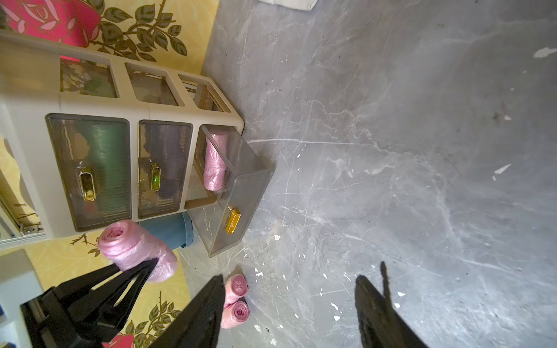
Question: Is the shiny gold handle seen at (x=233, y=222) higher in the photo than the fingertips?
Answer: yes

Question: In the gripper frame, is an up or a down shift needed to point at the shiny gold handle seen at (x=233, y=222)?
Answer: down

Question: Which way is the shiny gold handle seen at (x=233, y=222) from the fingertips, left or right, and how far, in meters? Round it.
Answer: 0.08 left

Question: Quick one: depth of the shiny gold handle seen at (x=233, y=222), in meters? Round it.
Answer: 0.31

